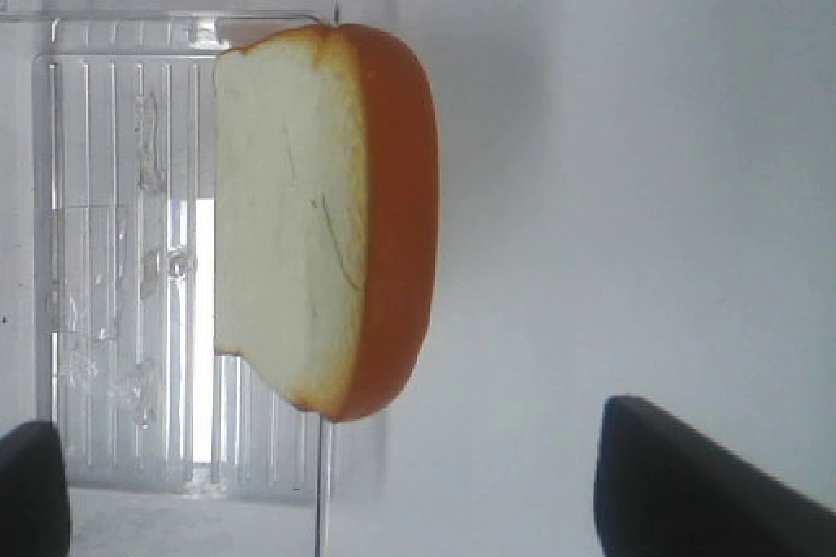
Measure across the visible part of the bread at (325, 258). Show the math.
Physical span ≈ 9.7 cm
Endpoints: (325, 414), (327, 28)
Span in pixels = √((327 − 325)² + (414 − 28)²) = 386 px
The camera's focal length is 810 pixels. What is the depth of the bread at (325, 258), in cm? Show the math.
Depth = focal length × physical span / span in pixels = 810 × 9.7 / 386 = 20.4 cm
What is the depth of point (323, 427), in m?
0.314
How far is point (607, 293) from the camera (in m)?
0.295
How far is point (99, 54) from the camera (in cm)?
31.3
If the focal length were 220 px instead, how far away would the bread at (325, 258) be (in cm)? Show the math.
Depth = focal length × physical span / span in pixels = 220 × 9.7 / 386 = 5.5 cm
